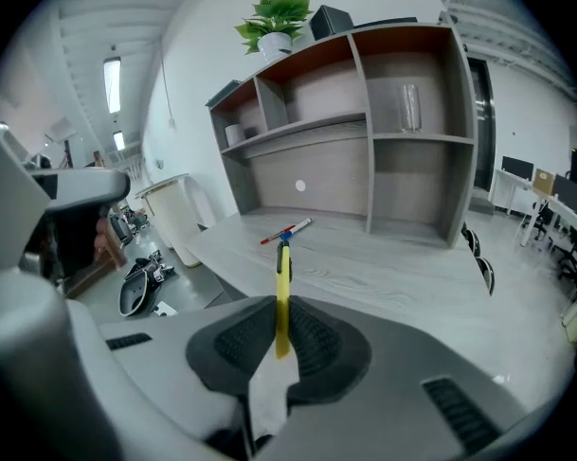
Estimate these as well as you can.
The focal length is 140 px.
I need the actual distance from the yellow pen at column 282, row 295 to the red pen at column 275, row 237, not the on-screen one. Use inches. They're about 14.9 in apart.
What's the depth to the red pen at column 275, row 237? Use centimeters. Roughly 48.5 cm from the viewpoint.
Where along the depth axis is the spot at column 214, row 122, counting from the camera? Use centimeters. The depth is 51.7 cm.
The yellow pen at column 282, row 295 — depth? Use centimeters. I'd say 11.0 cm.
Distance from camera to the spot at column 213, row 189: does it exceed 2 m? No
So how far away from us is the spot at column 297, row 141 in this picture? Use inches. Maybe 19.5 in.
